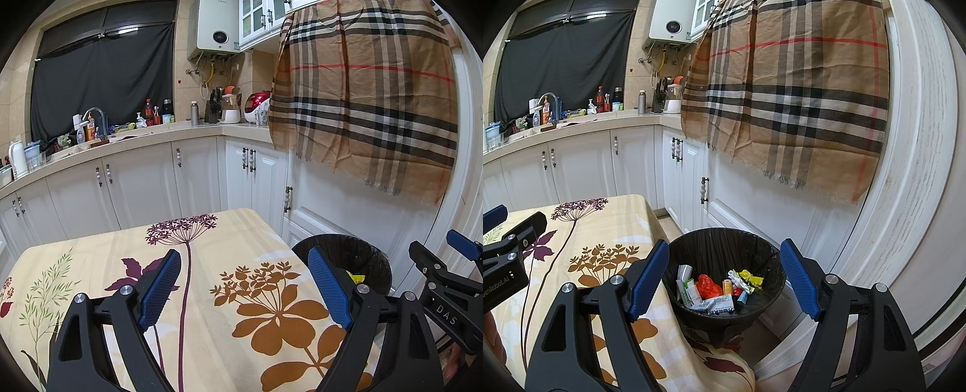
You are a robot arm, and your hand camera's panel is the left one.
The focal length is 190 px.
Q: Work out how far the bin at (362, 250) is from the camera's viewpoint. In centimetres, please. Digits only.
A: 43.9
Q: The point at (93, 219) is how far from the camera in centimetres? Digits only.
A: 87.4
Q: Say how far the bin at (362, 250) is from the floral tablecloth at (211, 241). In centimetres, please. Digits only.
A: 41.5
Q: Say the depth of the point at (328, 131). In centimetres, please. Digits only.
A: 46.6
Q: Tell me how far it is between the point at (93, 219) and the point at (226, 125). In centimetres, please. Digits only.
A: 102.6
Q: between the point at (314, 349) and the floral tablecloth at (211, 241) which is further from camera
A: floral tablecloth at (211, 241)
